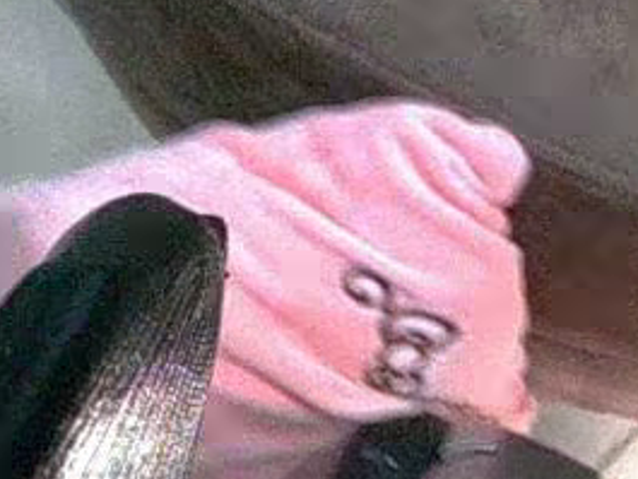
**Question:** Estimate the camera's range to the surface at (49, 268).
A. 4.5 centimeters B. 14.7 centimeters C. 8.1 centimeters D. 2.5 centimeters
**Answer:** C

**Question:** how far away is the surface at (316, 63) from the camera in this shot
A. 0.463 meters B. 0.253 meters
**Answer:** B

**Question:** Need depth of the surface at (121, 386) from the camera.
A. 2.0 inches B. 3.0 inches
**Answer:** B

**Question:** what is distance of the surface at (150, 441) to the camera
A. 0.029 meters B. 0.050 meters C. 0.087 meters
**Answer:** C

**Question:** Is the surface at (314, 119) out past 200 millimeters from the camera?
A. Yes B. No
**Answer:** A

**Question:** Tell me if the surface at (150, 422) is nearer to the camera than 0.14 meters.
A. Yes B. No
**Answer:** A

